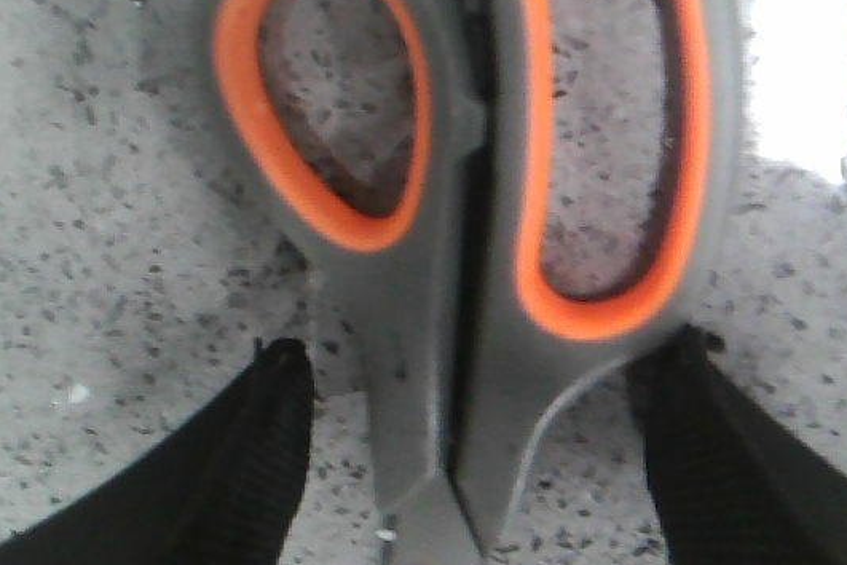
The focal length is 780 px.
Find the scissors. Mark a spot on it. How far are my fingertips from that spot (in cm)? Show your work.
Where the fingertips would meet: at (481, 399), depth ≈ 11.6 cm
Scissors: at (474, 347), depth ≈ 12.2 cm
Forward = object depth - fingertip depth = 12.2 - 11.6 = 0.6 cm
Right of the fingertips ≈ -0.1 cm
Down from the fingertips ≈ -0.7 cm
Straight-line distance = √(forward² + right² + down²) = √(0.6² + (-0.1)² + (-0.7)²) = 0.9 cm
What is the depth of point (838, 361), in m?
0.121
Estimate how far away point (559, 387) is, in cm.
12.0
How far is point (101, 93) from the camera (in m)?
0.129
